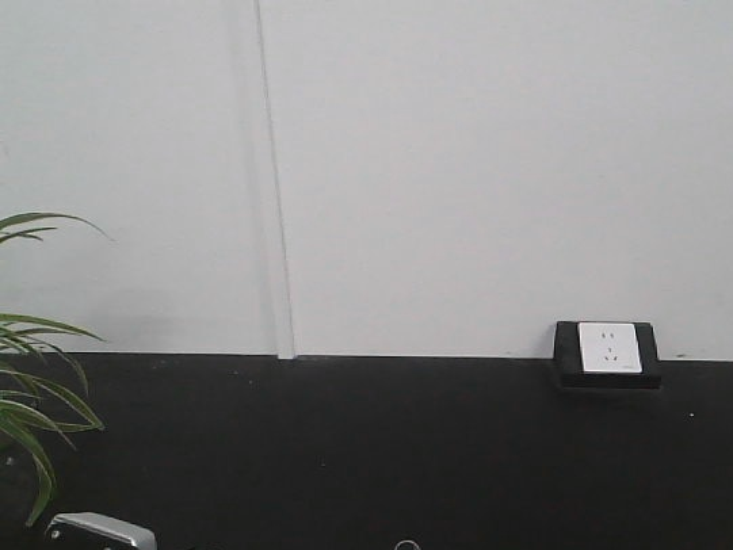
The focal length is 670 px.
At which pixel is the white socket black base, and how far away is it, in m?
(618, 355), 0.996 m
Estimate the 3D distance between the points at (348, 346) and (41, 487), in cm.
46.6
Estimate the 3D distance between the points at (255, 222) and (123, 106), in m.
0.238
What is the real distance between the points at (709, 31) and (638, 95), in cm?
11.4
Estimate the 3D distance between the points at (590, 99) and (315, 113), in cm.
38.1
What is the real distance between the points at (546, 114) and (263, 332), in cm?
55.0
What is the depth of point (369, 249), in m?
1.014
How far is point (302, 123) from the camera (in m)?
0.939
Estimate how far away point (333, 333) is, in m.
1.078
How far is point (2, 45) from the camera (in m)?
0.901
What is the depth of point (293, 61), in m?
0.907
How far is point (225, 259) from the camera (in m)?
1.027
